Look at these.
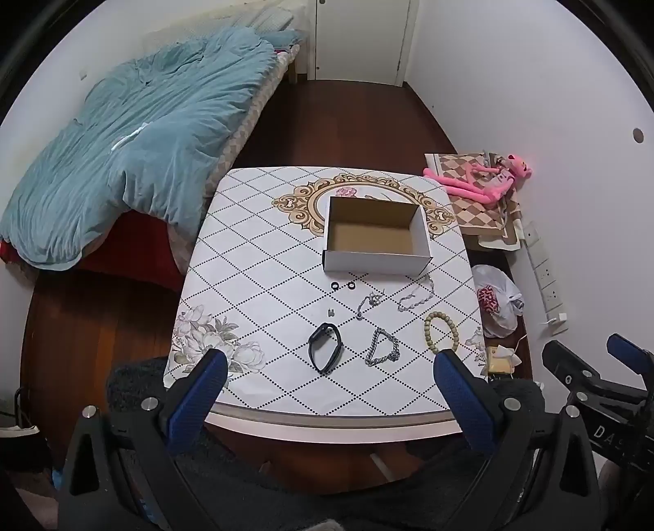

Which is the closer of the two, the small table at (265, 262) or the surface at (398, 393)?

Between the small table at (265, 262) and the surface at (398, 393), the one more in the foreground is the surface at (398, 393).

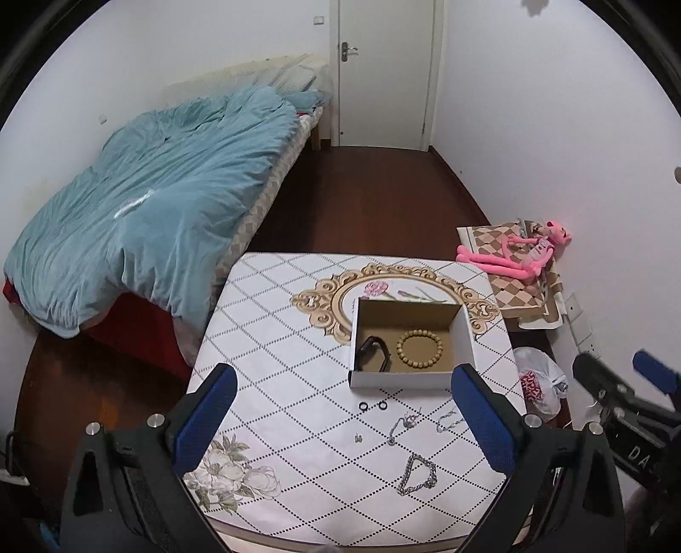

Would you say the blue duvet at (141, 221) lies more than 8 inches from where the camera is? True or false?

True.

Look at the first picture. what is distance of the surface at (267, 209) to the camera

The surface at (267, 209) sits 20.2 inches from the camera.

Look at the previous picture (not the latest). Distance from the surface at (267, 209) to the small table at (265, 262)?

Measured in 3D, the distance from the small table at (265, 262) to the surface at (267, 209) is 5.2 inches.

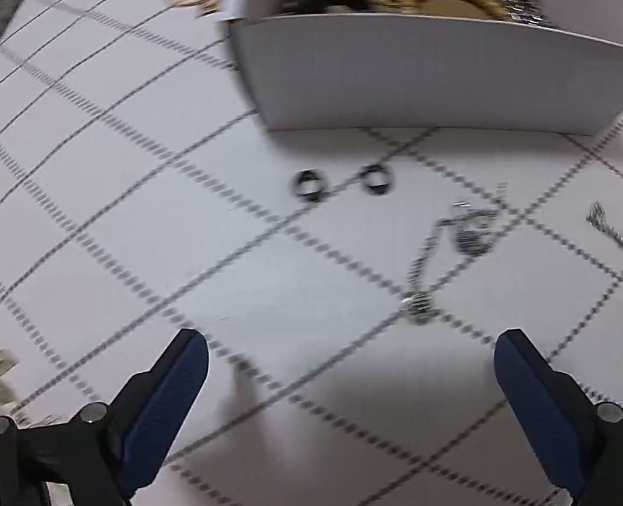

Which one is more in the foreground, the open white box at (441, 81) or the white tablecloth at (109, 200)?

Of the open white box at (441, 81) and the white tablecloth at (109, 200), the camera is closer to the open white box.

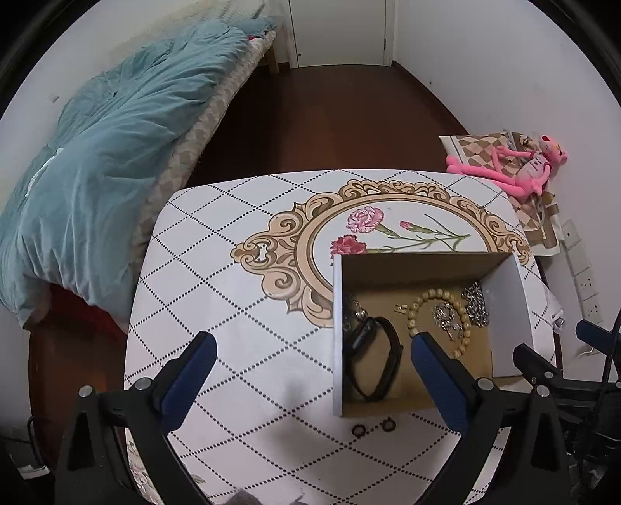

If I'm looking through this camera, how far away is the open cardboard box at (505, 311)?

Relative to the camera, the open cardboard box at (505, 311) sits at a depth of 7.0 inches.

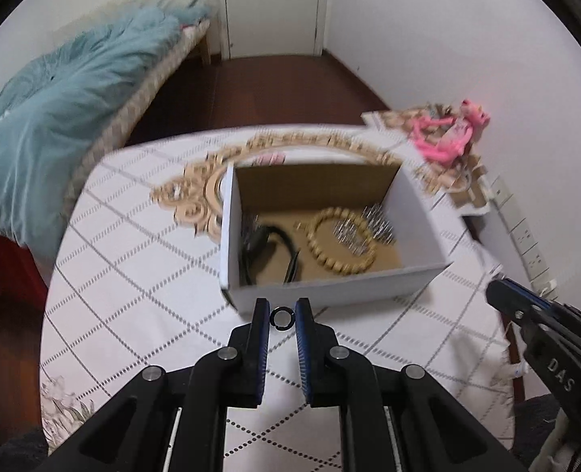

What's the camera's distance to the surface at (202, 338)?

The depth of the surface at (202, 338) is 7.8 inches.

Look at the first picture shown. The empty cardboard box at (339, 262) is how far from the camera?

The photo places the empty cardboard box at (339, 262) at a depth of 16.5 inches.

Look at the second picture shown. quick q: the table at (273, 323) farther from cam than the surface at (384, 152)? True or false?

False.

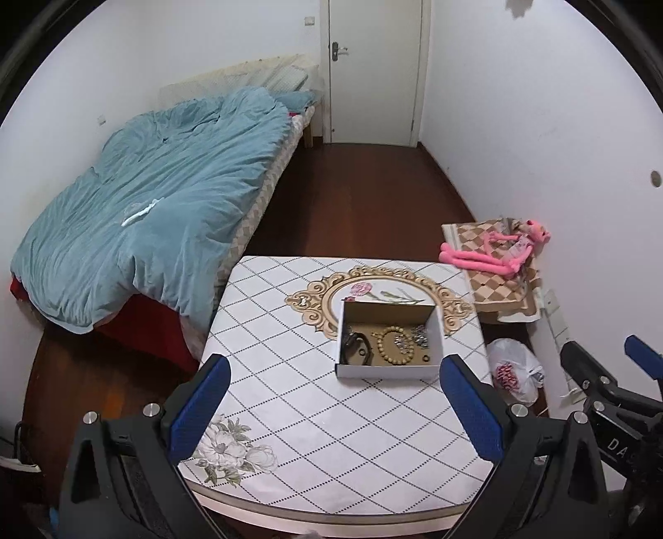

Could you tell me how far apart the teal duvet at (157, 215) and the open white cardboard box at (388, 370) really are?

The open white cardboard box at (388, 370) lies at a distance from the teal duvet at (157, 215) of about 22.5 inches.

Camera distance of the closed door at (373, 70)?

The closed door at (373, 70) is at a depth of 68.3 inches.

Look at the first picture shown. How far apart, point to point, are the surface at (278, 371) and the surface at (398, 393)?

As the crow flies, the surface at (278, 371) to the surface at (398, 393) is 7.7 inches.

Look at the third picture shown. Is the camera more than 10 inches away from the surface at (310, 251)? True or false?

False.

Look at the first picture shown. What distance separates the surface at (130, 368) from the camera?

Measured from the camera, the surface at (130, 368) is 12.2 inches away.

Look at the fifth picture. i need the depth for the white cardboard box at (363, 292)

Seen from the camera, the white cardboard box at (363, 292) lies at a depth of 7.7 inches.

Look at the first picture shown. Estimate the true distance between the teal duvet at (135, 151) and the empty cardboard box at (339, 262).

A straight line from the teal duvet at (135, 151) to the empty cardboard box at (339, 262) would be 19.8 inches long.

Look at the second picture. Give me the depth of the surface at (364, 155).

Relative to the camera, the surface at (364, 155) sits at a depth of 82.2 inches.

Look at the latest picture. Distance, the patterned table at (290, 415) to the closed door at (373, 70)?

The distance from the patterned table at (290, 415) to the closed door at (373, 70) is 97.3 inches.

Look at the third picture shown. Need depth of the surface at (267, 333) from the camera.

From where the picture was taken, the surface at (267, 333) is about 5.9 inches away.

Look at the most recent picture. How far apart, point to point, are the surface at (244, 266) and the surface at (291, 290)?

The segment joining the surface at (244, 266) and the surface at (291, 290) has a length of 5.8 inches.

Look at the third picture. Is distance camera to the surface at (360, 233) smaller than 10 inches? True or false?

True.

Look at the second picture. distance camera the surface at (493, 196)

The range from the camera to the surface at (493, 196) is 48.6 inches.

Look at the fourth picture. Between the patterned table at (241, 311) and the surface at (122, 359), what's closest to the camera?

In the depth comparison of the patterned table at (241, 311) and the surface at (122, 359), the closer one is the patterned table at (241, 311).

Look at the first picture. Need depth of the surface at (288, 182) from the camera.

The photo places the surface at (288, 182) at a depth of 21.8 inches.

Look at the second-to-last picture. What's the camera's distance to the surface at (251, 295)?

From the lens, the surface at (251, 295) is about 6.5 inches away.

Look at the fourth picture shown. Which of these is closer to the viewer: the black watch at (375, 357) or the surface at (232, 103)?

Between the black watch at (375, 357) and the surface at (232, 103), the one more in the foreground is the black watch at (375, 357).

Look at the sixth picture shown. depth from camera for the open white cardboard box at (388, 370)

The distance from the camera to the open white cardboard box at (388, 370) is 14.7 inches.

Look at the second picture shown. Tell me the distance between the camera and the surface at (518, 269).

In camera coordinates, the surface at (518, 269) has a depth of 33.2 inches.

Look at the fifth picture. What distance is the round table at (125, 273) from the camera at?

From the lens, the round table at (125, 273) is about 8.9 inches away.

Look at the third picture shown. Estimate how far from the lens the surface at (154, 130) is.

Relative to the camera, the surface at (154, 130) sits at a depth of 7.0 inches.

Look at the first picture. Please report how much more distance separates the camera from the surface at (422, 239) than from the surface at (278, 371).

The range offset of the surface at (422, 239) beyond the surface at (278, 371) is 2.2 inches.

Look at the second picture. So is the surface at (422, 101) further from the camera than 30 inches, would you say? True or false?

True.

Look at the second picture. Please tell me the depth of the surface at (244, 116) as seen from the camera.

Relative to the camera, the surface at (244, 116) sits at a depth of 41.8 inches.

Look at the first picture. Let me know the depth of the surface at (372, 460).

Looking through the camera, the surface at (372, 460) is about 23.2 inches away.

